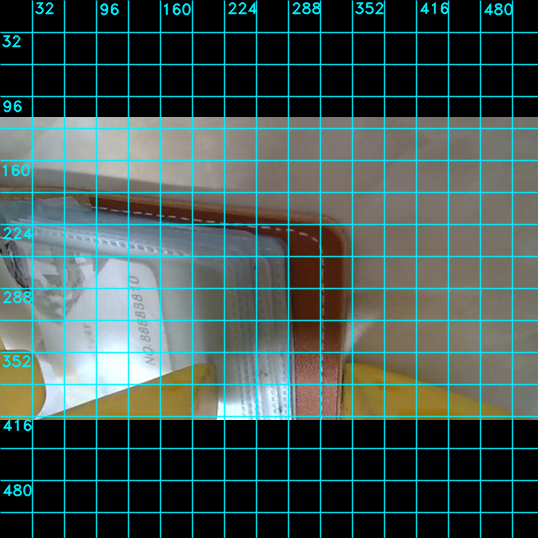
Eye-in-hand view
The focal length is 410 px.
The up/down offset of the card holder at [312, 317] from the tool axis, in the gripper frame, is 2 centimeters up.
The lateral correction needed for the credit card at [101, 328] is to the left.
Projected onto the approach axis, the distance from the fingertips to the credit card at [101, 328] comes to 1 centimeter.
